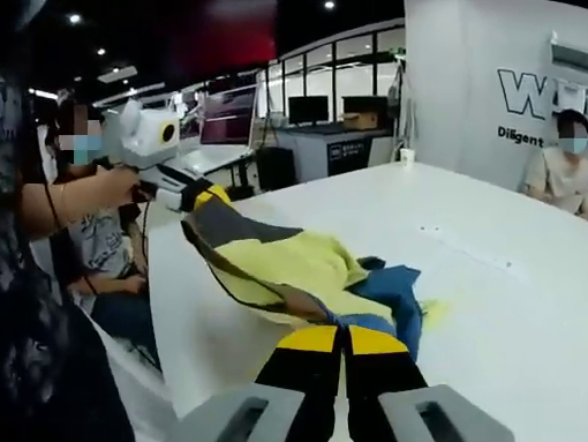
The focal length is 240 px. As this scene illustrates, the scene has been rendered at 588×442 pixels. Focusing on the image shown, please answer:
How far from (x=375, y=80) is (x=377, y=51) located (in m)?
0.519

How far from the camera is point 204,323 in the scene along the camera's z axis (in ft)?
1.112

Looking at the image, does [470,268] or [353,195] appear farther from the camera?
[353,195]

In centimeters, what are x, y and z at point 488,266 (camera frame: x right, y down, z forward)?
(37.7, 9.5, 36.2)

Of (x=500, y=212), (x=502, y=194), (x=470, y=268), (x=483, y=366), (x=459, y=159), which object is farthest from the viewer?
(x=459, y=159)

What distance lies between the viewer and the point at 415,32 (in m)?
1.945

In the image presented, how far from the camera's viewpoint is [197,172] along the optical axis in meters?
0.315

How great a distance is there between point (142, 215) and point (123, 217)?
0.313 ft

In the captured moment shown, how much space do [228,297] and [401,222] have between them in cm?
43.7

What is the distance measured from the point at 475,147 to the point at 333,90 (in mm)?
2954

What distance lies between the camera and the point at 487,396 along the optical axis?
158 mm

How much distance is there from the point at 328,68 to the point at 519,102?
11.626 ft

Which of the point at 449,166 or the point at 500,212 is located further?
the point at 449,166

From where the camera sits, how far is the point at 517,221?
487 mm

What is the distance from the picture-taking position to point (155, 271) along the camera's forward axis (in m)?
0.471

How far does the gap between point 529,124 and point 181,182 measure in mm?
2767

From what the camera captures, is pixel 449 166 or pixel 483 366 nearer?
pixel 483 366

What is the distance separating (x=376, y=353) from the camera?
0.079m

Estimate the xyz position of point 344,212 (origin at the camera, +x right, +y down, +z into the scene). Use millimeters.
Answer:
(134, -21, 643)

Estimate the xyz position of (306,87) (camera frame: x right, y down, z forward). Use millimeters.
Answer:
(172, -2854, 4661)

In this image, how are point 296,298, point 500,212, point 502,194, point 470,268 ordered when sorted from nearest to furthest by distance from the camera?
point 296,298
point 470,268
point 500,212
point 502,194

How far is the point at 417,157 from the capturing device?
2.475 m

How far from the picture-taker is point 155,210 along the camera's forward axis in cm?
81.4
